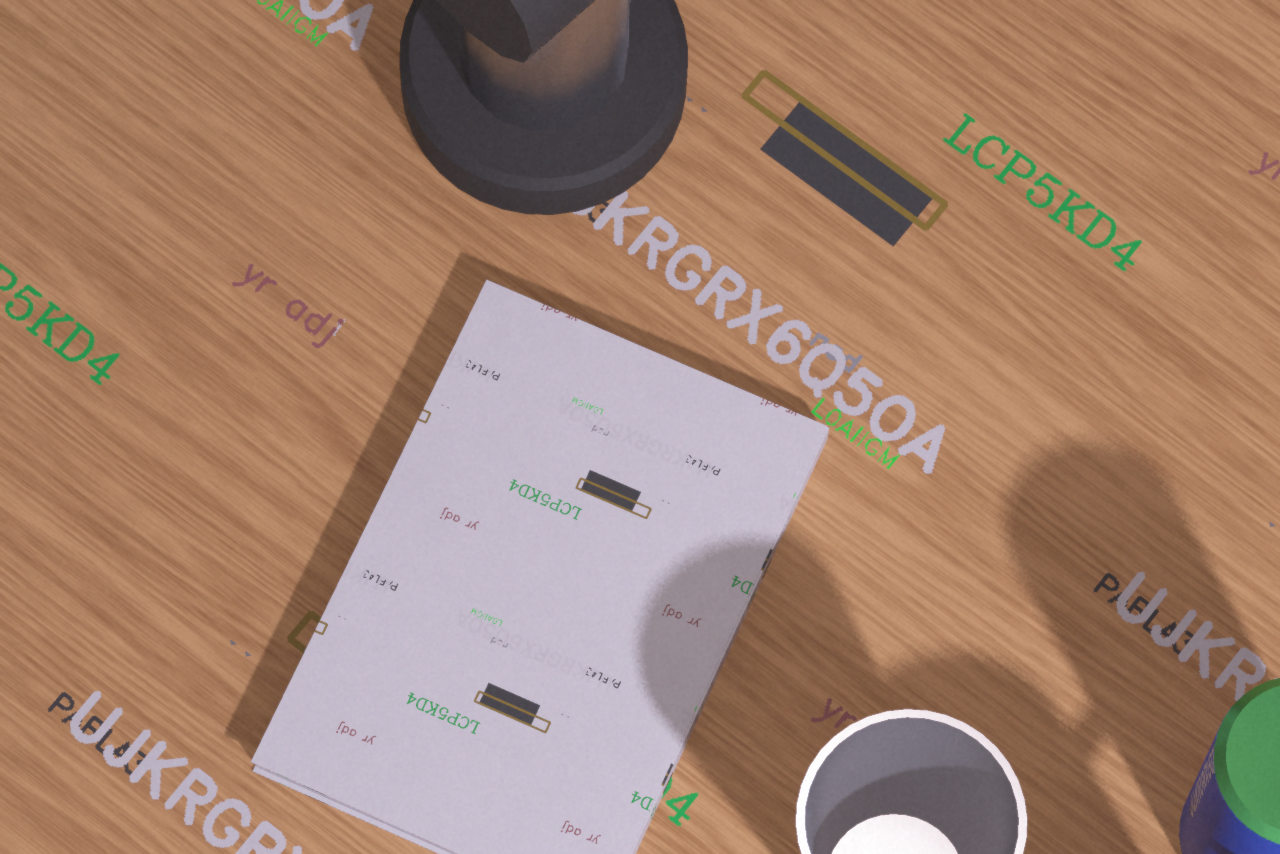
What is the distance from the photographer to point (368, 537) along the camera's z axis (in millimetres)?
2110

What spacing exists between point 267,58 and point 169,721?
283mm

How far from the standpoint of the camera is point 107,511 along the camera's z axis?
6.981 feet

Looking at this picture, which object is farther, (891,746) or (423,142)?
(423,142)

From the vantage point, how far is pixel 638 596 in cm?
210.5

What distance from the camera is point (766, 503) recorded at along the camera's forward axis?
2.117 metres

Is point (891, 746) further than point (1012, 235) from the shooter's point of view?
No

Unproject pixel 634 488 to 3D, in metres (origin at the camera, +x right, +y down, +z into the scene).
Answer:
(-0.002, 0.024, 2.119)

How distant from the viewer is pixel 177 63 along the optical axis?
2.189 metres

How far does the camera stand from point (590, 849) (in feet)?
6.798

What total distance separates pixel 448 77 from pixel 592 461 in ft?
0.550

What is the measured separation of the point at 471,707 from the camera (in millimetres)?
2089

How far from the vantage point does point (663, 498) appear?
83.36 inches

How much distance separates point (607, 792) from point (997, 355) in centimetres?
24.4

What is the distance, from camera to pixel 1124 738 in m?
2.105

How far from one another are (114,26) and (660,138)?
233 millimetres

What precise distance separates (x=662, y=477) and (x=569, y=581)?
0.057 metres

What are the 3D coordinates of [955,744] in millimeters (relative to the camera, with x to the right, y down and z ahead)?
(119, 120, 2014)

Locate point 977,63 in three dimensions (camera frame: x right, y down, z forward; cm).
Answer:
(13.9, -14.9, 219.5)

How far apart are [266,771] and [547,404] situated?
18.4cm
